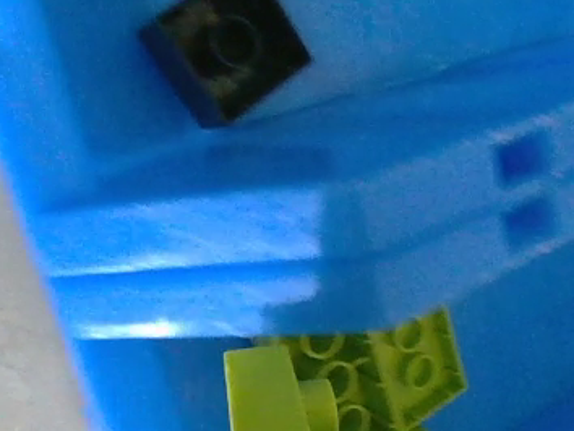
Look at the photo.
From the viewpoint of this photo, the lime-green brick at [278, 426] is 8cm away.
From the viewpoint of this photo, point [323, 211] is 9cm away.
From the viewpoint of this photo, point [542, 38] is 24cm away.
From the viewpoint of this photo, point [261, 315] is 10cm away.
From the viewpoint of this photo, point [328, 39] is 20cm away.
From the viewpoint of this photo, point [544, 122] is 10cm away.
